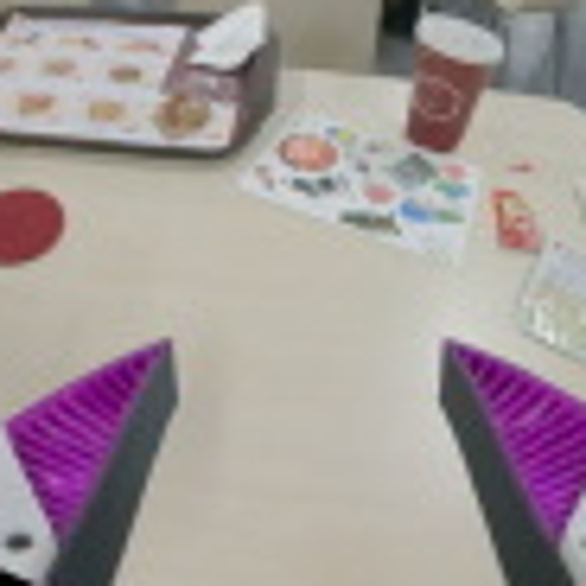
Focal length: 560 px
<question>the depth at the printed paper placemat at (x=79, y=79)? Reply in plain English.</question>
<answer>Along the camera's viewing axis, the printed paper placemat at (x=79, y=79) is 56.8 centimetres out.</answer>
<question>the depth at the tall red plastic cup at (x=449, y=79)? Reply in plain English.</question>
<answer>Along the camera's viewing axis, the tall red plastic cup at (x=449, y=79) is 48.1 centimetres out.</answer>
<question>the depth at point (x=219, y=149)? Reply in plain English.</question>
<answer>Along the camera's viewing axis, point (x=219, y=149) is 50.2 centimetres out.</answer>
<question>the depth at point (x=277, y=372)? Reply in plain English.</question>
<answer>Along the camera's viewing axis, point (x=277, y=372) is 38.7 centimetres out.</answer>
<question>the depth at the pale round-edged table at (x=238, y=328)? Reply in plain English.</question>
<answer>Along the camera's viewing axis, the pale round-edged table at (x=238, y=328) is 40.6 centimetres out.</answer>
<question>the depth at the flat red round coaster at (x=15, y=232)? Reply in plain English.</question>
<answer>Along the camera's viewing axis, the flat red round coaster at (x=15, y=232) is 43.2 centimetres out.</answer>
